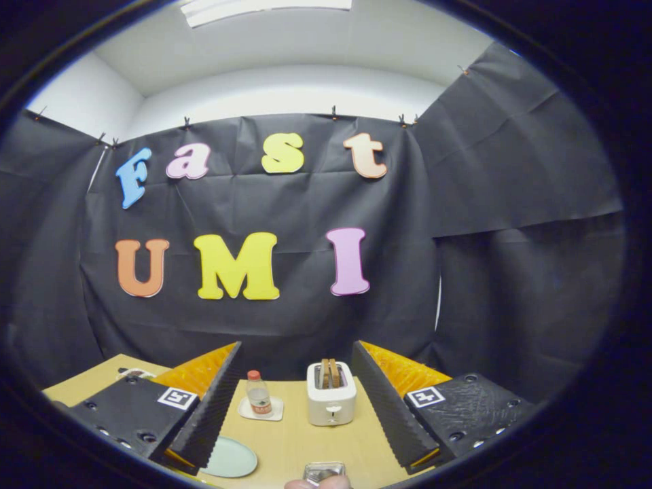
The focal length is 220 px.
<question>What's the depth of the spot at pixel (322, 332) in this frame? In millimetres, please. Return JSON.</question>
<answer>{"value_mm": 806}</answer>
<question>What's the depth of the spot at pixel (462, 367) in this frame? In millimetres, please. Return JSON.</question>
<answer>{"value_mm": 605}</answer>
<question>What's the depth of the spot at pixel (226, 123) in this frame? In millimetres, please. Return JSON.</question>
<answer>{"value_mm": 857}</answer>
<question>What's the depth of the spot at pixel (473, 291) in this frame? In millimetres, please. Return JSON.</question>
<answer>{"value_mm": 683}</answer>
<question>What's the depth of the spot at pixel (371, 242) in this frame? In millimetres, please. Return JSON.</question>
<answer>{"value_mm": 891}</answer>
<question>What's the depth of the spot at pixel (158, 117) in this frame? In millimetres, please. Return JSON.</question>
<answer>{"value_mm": 785}</answer>
